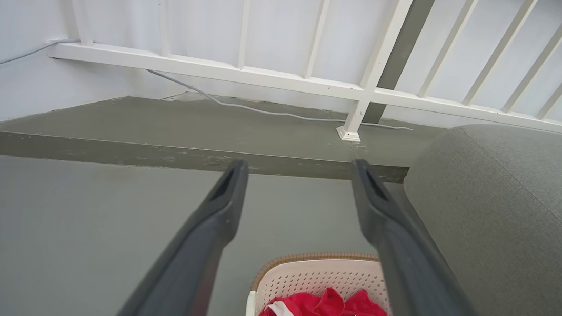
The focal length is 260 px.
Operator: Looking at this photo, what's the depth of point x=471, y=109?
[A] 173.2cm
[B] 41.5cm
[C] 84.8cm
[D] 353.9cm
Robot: [C] 84.8cm
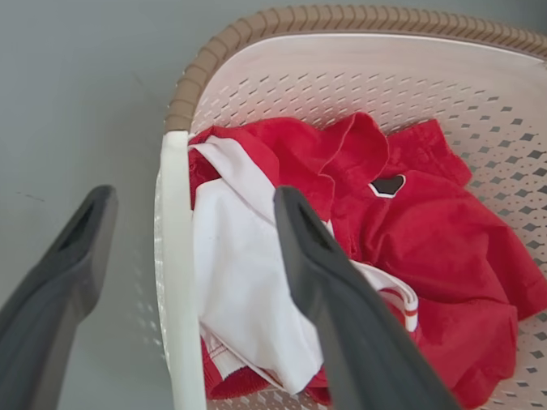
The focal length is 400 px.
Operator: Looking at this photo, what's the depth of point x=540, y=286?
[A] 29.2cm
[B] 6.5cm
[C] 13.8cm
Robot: [A] 29.2cm
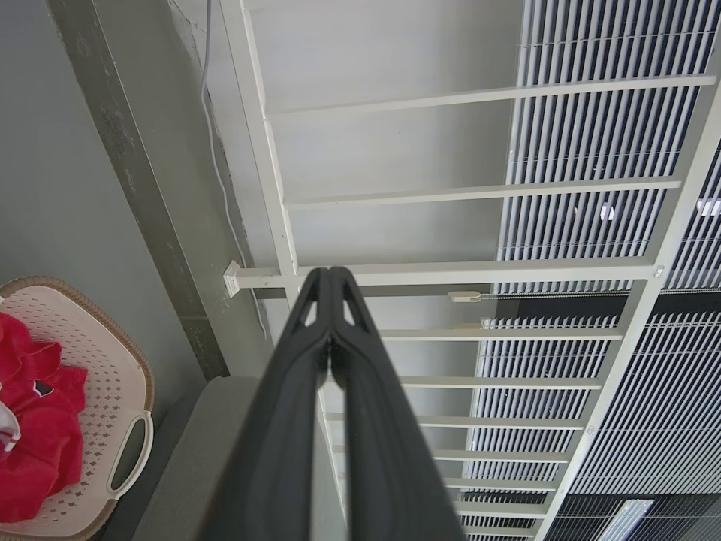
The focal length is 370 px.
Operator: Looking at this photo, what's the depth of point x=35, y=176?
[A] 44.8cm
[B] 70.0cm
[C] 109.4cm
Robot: [A] 44.8cm
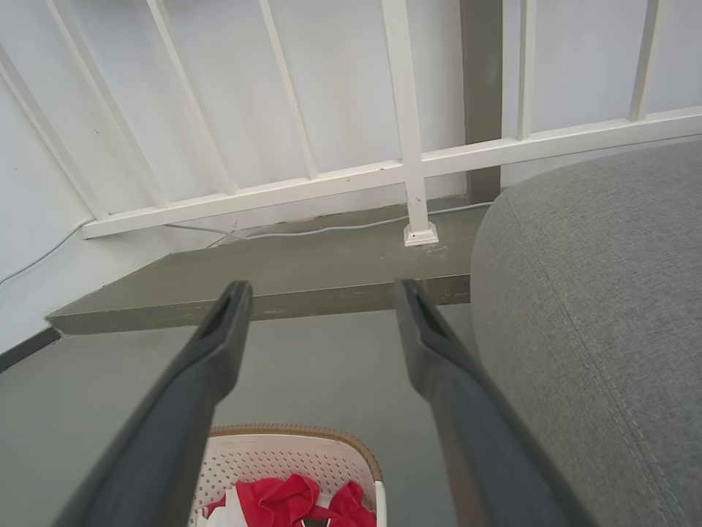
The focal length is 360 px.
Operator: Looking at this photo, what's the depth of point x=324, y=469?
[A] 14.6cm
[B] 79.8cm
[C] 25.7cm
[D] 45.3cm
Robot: [D] 45.3cm
